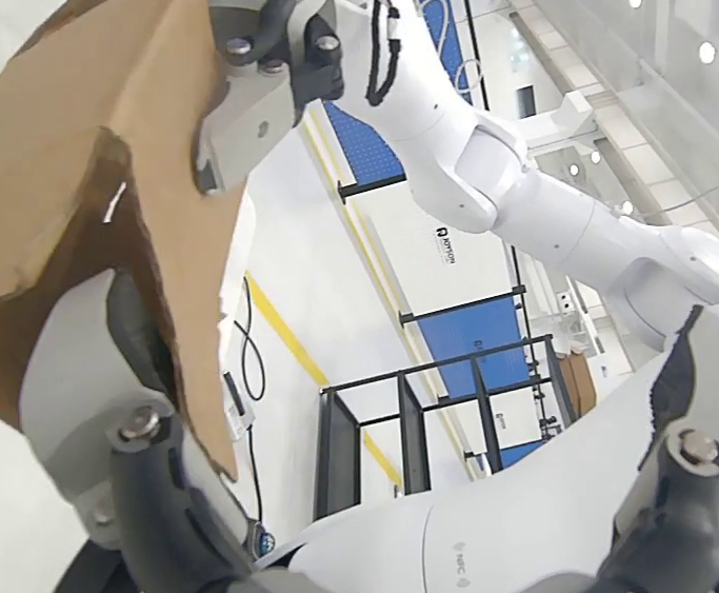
Would you say the carton at pixel <28, 175> is behind the surface at <634, 150>, depth-wise, from the camera's view? Return JSON.

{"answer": false}

How far would I have to move to get from the carton at pixel <28, 175> to the surface at <205, 83> in a straight line? (Unit: millimetres) No need to be exact. Return JSON.

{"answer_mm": 72}

How far away does the surface at <112, 412> sit from the point where this was shot? (Unit: millimetres) No need to be exact. Return JSON.

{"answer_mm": 83}

what depth is the surface at <384, 591> at
(Unit: millimetres) No need to be exact. Return JSON.

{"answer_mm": 427}

In the actual world, the surface at <587, 218> is how far from the surface at <634, 150>? (Unit: millimetres) No need to be exact. Return JSON.

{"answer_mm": 5809}

If I'm looking through this camera, how far away is the surface at <587, 218>? (Unit: millimetres) No need to be exact. Return JSON.

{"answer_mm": 533}

